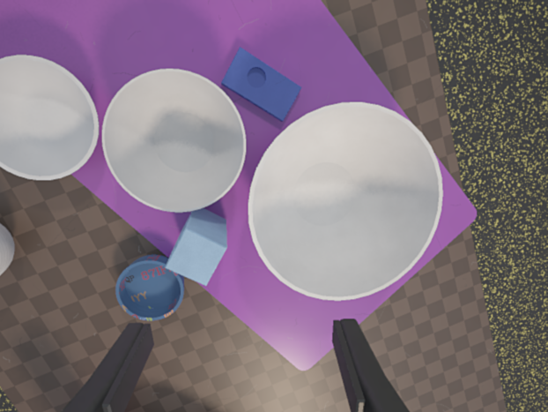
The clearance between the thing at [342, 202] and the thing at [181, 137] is 1 cm.
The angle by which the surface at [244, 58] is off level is 0 deg.
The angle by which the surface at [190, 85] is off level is 68 deg.
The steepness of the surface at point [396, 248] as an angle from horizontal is 72 deg.
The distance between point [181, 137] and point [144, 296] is 15 cm.
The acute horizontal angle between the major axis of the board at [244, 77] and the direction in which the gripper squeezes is 31 deg.
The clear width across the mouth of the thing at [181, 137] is 10 cm.
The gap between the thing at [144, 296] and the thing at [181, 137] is 6 cm.
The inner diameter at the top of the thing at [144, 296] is 5 cm.
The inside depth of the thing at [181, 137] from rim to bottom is 5 cm.
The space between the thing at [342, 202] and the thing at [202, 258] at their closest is 2 cm.
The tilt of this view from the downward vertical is 15 deg.
